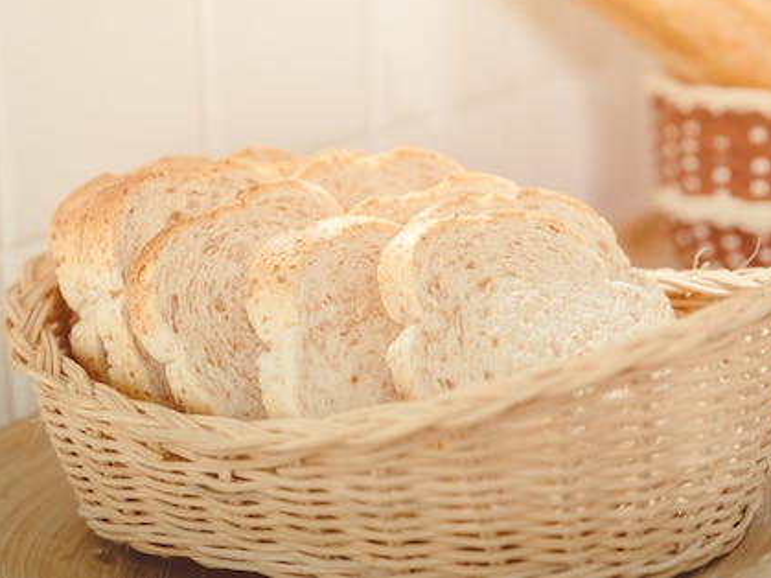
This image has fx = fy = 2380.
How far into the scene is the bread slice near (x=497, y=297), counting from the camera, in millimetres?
950 millimetres
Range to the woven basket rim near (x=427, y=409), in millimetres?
864 millimetres
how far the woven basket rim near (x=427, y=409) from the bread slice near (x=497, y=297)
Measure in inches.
3.8 inches
